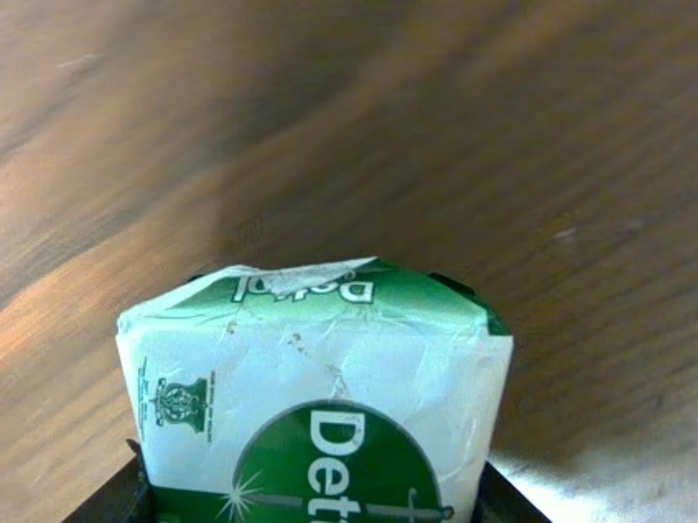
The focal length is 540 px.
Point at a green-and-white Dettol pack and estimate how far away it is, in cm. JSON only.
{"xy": [318, 370], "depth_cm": 6.9}
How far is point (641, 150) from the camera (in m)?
0.089
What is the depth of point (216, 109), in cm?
10.8
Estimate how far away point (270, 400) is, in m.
0.070
